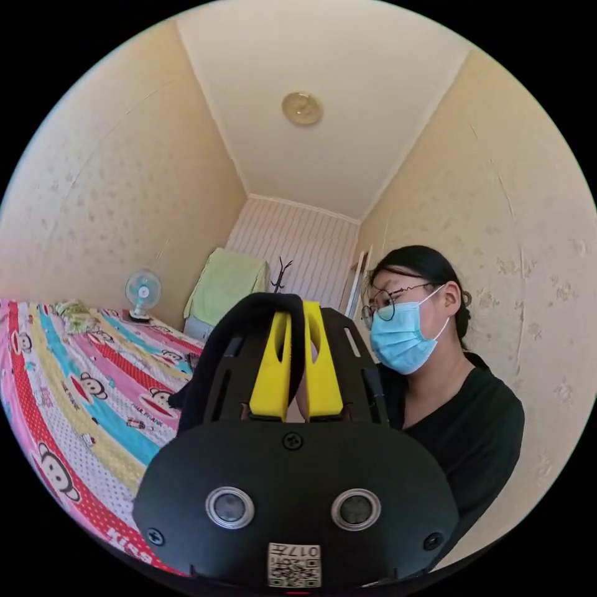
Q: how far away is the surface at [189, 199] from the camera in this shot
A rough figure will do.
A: Roughly 1.7 meters.
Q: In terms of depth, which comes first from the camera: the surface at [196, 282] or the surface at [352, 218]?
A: The surface at [196, 282].
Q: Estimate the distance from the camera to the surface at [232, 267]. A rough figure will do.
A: Roughly 2.5 meters.
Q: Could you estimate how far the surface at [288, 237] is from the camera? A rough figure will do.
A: Roughly 2.8 meters.
